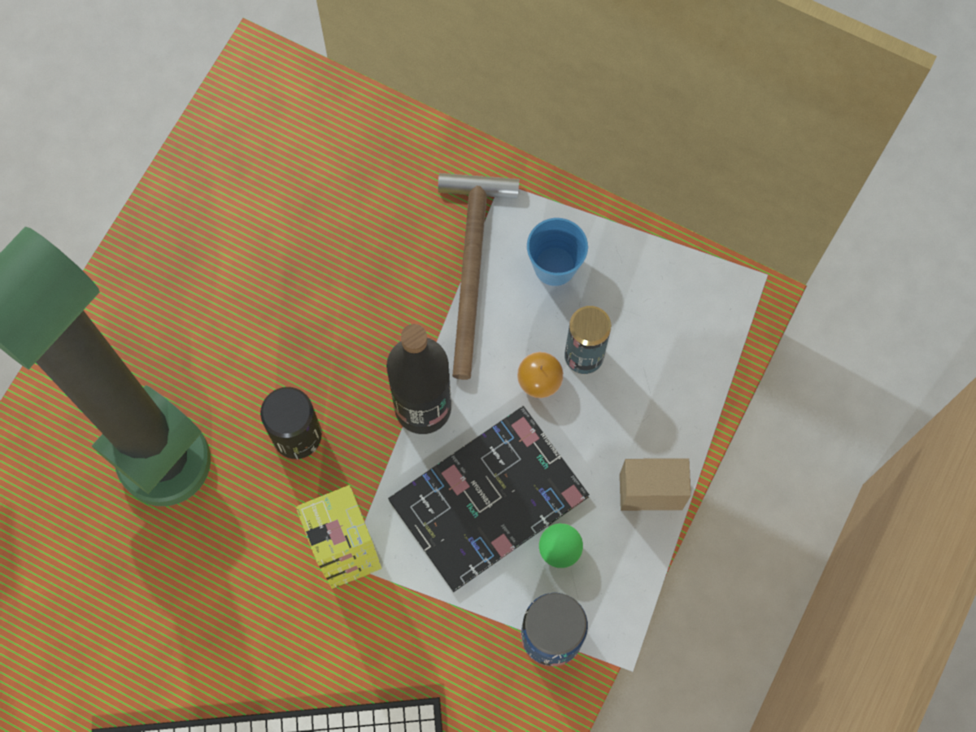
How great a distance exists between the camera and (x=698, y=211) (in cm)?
255.5

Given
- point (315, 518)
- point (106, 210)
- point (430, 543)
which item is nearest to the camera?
point (315, 518)

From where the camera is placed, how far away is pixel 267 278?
2143 millimetres

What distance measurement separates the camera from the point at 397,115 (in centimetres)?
221.5

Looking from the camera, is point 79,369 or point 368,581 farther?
point 368,581

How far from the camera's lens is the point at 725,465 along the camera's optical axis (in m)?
2.823

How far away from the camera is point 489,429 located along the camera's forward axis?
2066mm

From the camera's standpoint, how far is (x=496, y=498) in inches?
80.28

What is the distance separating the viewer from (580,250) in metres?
2.108

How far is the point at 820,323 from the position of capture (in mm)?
2902

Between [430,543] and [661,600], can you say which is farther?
[661,600]

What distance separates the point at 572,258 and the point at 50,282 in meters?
0.871

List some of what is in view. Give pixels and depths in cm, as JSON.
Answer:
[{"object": "cup", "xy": [556, 250], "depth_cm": 215.2}, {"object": "can", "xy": [291, 422], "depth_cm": 195.8}]

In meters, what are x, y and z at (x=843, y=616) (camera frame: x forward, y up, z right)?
(2.291, -0.365, 0.516)

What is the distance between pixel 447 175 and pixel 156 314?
17.25 inches

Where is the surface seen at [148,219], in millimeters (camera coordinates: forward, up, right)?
(2168, 202, -467)

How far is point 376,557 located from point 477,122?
0.977 metres

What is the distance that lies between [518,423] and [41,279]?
2.568 feet
